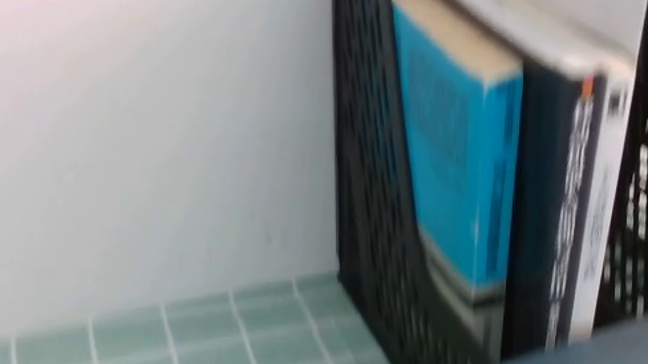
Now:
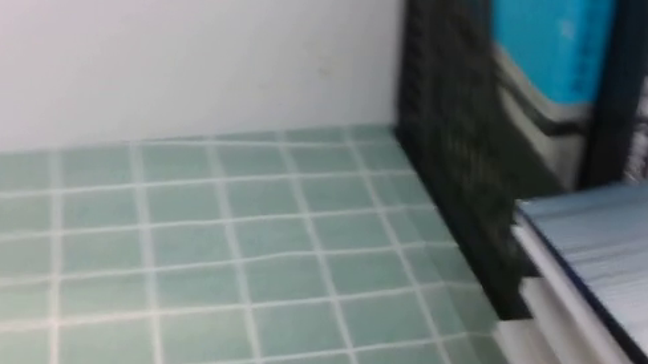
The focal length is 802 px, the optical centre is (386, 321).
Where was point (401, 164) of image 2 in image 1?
[348, 310]
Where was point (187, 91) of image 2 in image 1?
[138, 268]
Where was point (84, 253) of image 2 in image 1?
out of view
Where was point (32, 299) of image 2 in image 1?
out of view
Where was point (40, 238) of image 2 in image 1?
out of view
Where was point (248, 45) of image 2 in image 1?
[192, 222]
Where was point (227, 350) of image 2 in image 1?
out of view
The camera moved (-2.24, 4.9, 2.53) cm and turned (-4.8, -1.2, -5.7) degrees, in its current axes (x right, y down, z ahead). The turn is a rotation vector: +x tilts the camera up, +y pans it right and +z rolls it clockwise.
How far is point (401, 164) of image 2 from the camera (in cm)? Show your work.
Match in image 1: (348, 310)
Lens distortion: small
Without the rotation = (348, 310) rotated by (4.8, 1.2, 5.7) degrees = (369, 240)
Parallax in y = 240 - 164 = 76 px
Pixels from centre = 240 - 321 = -81 px
Depth = (focal length × move down - pixels from centre × move ahead) / parallax = (802 × 4.9 - (-81) × 2.53) / 76 = (3929.8 - (-204.93)) / 76 = 4134.73 / 76 = 54.4 cm
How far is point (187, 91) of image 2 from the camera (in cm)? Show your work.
Match in image 1: (138, 268)
Lens distortion: small
Without the rotation = (138, 268) rotated by (4.8, 1.2, 5.7) degrees = (164, 177)
Parallax in y = 177 - 91 = 86 px
Pixels from centre = 177 - 321 = -144 px
Depth = (focal length × move down - pixels from centre × move ahead) / parallax = (802 × 4.9 - (-144) × 2.53) / 86 = (3929.8 - (-364.32)) / 86 = 4294.12 / 86 = 49.9 cm
